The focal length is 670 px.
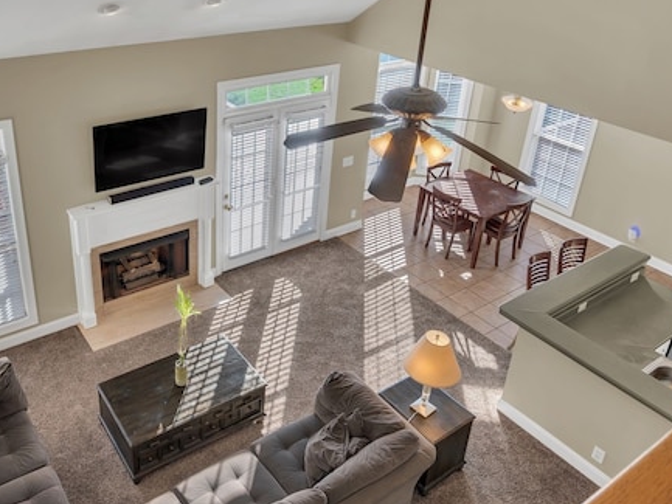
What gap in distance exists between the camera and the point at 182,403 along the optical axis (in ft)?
17.2

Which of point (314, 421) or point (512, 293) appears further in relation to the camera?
point (512, 293)

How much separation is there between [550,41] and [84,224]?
4294 mm

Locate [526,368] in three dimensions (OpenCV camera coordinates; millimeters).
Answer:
(1606, 987, 5777)

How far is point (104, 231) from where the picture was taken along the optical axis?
636 cm

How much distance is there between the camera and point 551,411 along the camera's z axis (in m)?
5.68

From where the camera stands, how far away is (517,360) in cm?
585

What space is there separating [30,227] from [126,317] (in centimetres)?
142

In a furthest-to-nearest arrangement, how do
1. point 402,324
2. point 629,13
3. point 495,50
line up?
point 402,324 → point 495,50 → point 629,13

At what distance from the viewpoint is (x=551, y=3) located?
5256 mm

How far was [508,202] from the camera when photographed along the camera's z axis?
8.46 metres

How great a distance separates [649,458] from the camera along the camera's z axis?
83 centimetres

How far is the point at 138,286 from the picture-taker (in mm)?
7136

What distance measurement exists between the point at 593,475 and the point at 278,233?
4.39 m

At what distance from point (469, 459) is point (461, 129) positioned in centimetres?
578

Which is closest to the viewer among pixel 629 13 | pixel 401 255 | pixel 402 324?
pixel 629 13

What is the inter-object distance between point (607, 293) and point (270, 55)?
4.05 m

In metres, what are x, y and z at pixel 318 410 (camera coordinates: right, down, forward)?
(-0.13, 1.21, 5.12)

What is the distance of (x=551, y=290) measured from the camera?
5.82m

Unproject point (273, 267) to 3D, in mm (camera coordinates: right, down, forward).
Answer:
(-752, 188, 8076)

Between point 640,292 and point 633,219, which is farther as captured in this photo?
point 633,219

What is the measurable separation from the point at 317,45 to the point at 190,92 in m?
1.64
